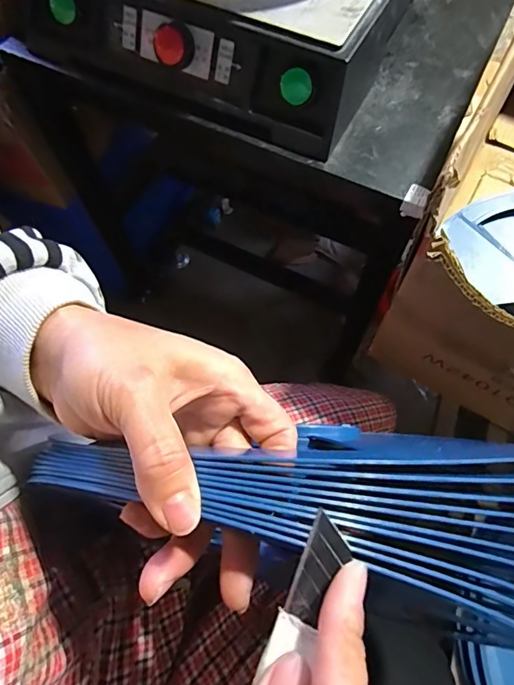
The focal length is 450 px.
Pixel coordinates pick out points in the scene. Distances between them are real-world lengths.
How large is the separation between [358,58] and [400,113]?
0.303 ft

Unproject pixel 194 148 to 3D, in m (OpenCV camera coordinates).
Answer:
(-0.109, -0.349, 0.789)

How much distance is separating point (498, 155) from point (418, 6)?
0.299m

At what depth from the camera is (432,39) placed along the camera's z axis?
0.537 m

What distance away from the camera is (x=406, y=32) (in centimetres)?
54.2

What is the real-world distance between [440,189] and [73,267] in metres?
0.262

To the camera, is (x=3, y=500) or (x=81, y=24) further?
(x=81, y=24)

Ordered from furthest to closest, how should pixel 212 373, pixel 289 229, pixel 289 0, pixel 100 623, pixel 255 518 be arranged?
pixel 289 229 > pixel 289 0 > pixel 100 623 > pixel 212 373 > pixel 255 518

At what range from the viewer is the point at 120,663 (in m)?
0.356

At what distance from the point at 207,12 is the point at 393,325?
1.267 feet

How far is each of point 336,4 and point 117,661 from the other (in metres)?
0.603

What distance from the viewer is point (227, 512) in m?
0.181

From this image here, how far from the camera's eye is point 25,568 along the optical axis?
250 millimetres

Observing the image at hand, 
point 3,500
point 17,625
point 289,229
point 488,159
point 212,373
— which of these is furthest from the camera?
point 289,229

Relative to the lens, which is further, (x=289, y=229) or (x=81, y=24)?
(x=289, y=229)

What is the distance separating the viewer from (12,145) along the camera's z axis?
0.696 m

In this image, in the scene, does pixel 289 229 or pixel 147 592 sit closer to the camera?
pixel 147 592

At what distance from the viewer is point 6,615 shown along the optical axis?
0.229 meters

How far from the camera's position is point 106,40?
19.65 inches

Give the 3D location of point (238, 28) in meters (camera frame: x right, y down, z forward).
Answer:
(-0.018, -0.318, 0.434)

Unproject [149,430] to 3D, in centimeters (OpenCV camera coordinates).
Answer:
(-4.0, 3.2, 17.9)

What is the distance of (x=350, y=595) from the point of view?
155 mm

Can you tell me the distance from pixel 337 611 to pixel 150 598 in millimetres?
75
